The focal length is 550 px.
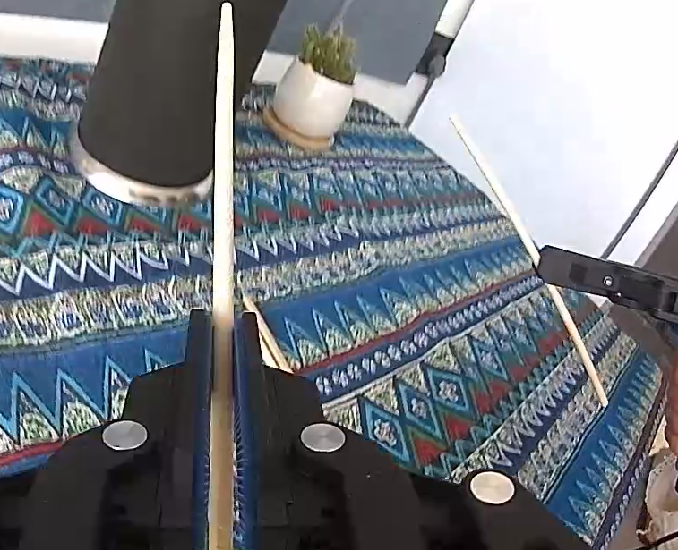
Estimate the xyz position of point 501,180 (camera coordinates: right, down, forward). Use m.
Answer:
(0.297, -0.161, 0.960)

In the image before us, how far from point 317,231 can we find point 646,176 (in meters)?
0.635

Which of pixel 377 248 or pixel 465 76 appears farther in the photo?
pixel 465 76

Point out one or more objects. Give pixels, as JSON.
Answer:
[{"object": "slim wooden chopstick", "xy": [223, 237]}]

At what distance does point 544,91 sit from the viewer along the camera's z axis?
874mm

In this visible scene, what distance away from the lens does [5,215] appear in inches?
10.72

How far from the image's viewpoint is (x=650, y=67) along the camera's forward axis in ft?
2.436

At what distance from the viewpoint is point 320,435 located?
0.086 meters

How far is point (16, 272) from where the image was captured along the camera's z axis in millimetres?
250

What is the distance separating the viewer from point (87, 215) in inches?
12.17

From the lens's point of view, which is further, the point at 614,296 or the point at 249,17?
the point at 249,17

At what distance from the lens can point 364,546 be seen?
0.065m

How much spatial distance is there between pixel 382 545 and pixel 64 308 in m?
0.233

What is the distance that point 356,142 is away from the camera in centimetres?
63.5

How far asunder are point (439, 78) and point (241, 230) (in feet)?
2.495

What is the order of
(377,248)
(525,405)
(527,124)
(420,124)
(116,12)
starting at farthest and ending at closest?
(420,124), (527,124), (377,248), (525,405), (116,12)

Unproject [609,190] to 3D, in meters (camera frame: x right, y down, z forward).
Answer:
(0.454, -0.120, 0.829)

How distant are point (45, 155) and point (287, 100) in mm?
275
